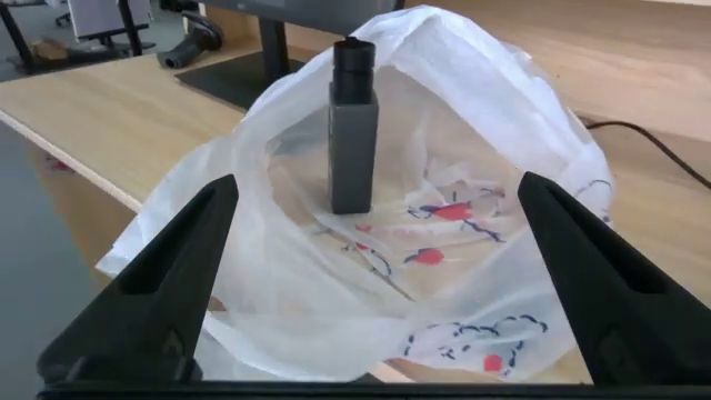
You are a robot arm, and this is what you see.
the spot at [388, 190] distance to camera = 13.8 inches
the spot at [514, 42] z distance from camera = 21.3 inches
viewer distance to the spot at [169, 302] = 3.0 inches
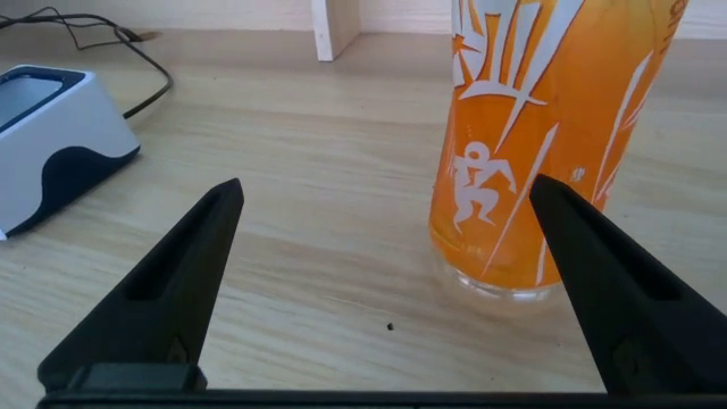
the spot at [634, 220] distance to camera = 8.1 inches
the spot at [281, 41] z distance from camera = 19.6 inches
viewer distance to the spot at [719, 26] = 14.6 inches
